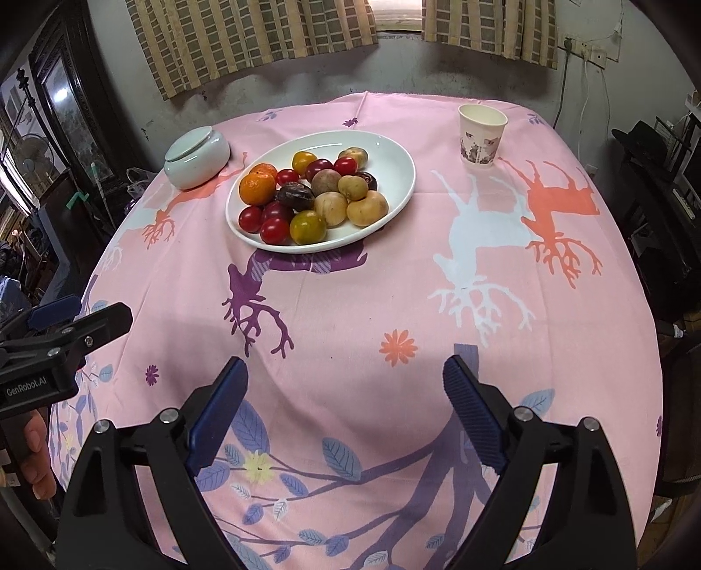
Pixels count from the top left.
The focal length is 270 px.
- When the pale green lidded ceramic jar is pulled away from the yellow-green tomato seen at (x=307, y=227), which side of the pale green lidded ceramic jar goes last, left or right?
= right
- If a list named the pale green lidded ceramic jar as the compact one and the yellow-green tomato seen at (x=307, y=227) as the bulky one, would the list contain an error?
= yes
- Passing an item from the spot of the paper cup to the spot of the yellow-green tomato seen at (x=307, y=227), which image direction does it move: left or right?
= left
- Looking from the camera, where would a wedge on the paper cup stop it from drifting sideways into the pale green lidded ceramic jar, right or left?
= left
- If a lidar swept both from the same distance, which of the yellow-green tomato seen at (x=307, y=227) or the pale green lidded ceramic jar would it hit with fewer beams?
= the yellow-green tomato
